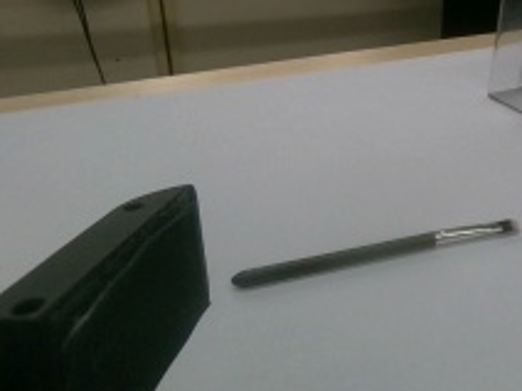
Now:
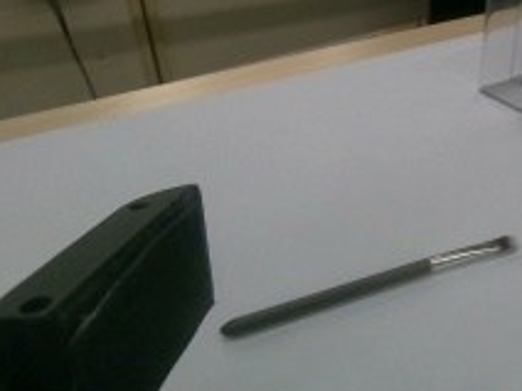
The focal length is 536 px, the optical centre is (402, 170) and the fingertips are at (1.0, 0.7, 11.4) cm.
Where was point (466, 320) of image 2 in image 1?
[468, 289]
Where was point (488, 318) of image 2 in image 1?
[489, 289]
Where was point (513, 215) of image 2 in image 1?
[516, 203]
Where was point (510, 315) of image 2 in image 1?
[511, 288]
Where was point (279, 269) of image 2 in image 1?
[288, 233]
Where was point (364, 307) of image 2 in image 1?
[369, 270]
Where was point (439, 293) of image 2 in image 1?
[442, 266]
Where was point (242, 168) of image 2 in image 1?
[251, 148]
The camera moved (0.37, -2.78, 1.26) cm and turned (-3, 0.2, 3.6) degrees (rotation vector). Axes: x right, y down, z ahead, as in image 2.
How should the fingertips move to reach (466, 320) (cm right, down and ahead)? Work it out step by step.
Match in image 1: (468, 289)
Lens distortion: small
Without the rotation = (468, 289) rotated by (3, -0.2, -3.6) degrees = (472, 256)
Parallax in y = 256 - 320 = -64 px
Pixels from centre = 256 - 170 = 86 px
Depth = (focal length * move down - pixels from centre * move ahead) / parallax = (536 * (-2.78) - 86 * 1.26) / (-64) = (-1490.08 - 108.36) / (-64) = -1598.44 / (-64) = 25.0 cm
Right of the camera = (x - centre x) * depth / focal length = (466 - 402) * 25.0 / 536 = 3.0 cm
Down from the camera = (y - centre y) * depth / focal length = (320 - 170) * 25.0 / 536 = 7.0 cm
From the fingertips = (right, down, depth) - fingertips = (3.0, 7.0, 25.0) - (1.0, 0.7, 11.4) = (2.0, 6.3, 13.6) cm
Would closing now pinch that exact spot? no
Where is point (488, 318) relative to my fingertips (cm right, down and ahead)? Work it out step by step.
Match in image 1: (489, 289)
Lens distortion: small
Without the rotation = (489, 289) rotated by (3, -0.2, -3.6) degrees = (493, 254)
Parallax in y = 254 - 318 = -64 px
Pixels from centre = 254 - 170 = 84 px
Depth = (focal length * move down - pixels from centre * move ahead) / parallax = (536 * (-2.78) - 84 * 1.26) / (-64) = (-1490.08 - 105.84) / (-64) = -1595.92 / (-64) = 24.9 cm
Right of the camera = (x - centre x) * depth / focal length = (488 - 402) * 24.9 / 536 = 4.0 cm
Down from the camera = (y - centre y) * depth / focal length = (318 - 170) * 24.9 / 536 = 6.9 cm
From the fingertips = (right, down, depth) - fingertips = (4.0, 6.9, 24.9) - (1.0, 0.7, 11.4) = (3.0, 6.2, 13.5) cm
Would closing now pinch that exact spot? no
